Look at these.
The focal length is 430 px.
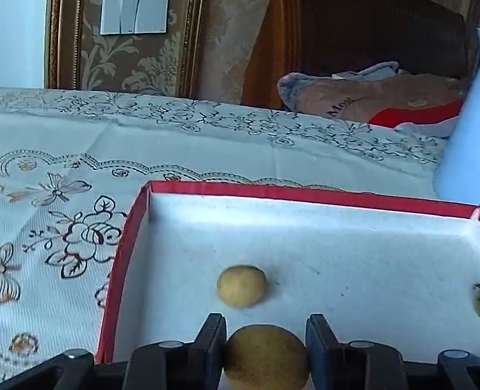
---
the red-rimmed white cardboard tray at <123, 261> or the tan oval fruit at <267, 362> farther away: the red-rimmed white cardboard tray
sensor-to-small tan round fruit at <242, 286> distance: 0.26 m
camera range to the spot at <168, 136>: 0.51 m
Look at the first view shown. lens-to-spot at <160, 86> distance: 1.08 m
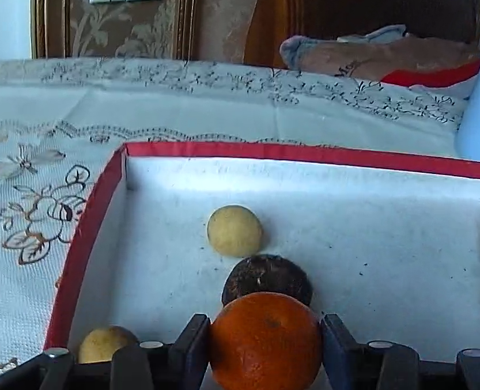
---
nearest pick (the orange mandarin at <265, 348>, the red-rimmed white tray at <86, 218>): the orange mandarin
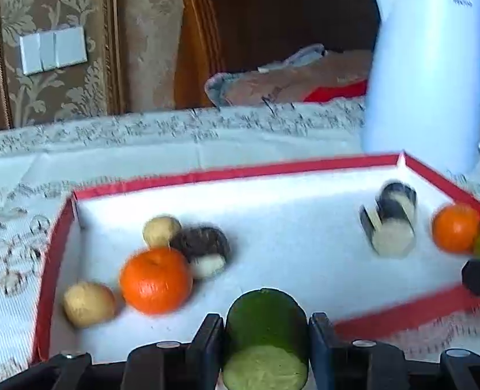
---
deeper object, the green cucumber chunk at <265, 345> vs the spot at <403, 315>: the spot at <403, 315>
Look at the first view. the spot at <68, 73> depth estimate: 0.88 m
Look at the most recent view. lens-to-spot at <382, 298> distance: 0.26 m
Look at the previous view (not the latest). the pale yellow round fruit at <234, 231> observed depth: 0.23 m
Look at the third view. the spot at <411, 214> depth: 0.31 m
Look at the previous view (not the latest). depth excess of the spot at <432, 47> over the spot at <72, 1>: 0.66 m
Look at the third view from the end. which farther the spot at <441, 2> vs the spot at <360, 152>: the spot at <441, 2>
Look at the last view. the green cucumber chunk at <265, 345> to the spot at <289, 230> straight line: 0.22 m
